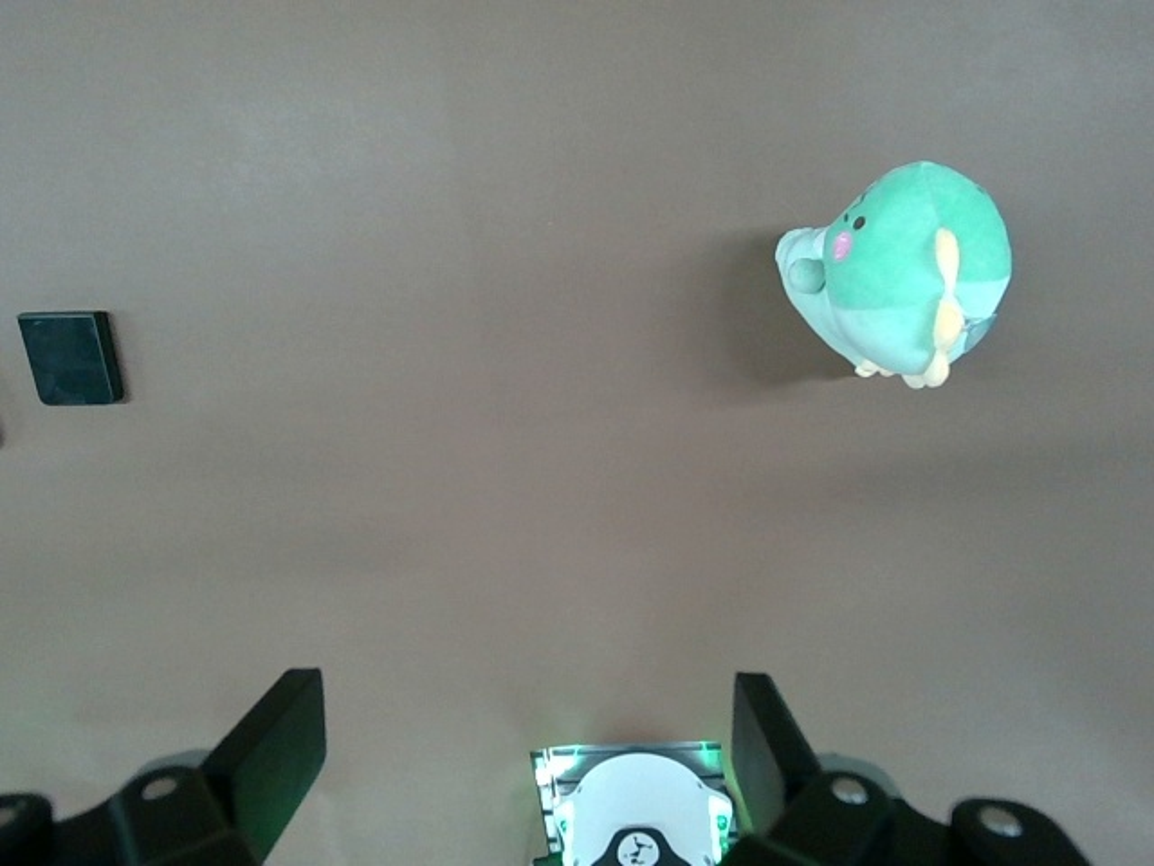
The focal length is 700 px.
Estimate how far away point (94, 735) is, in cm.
77.4
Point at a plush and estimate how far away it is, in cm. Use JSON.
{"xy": [898, 284], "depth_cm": 40.1}
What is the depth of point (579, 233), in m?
0.571
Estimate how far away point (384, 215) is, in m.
0.578
